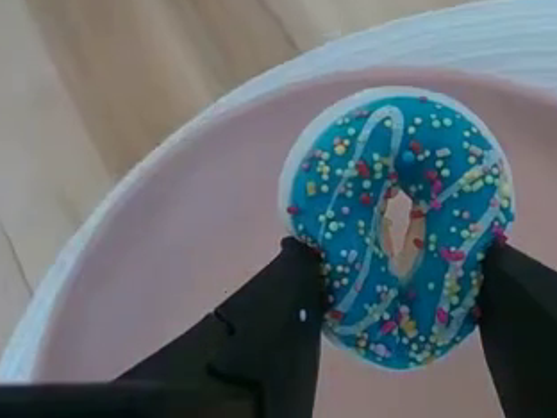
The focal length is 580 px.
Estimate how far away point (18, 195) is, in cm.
20.3
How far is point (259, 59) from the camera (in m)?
0.19
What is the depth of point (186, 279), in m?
0.17
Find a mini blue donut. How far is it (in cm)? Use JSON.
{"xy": [399, 140], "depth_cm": 10.1}
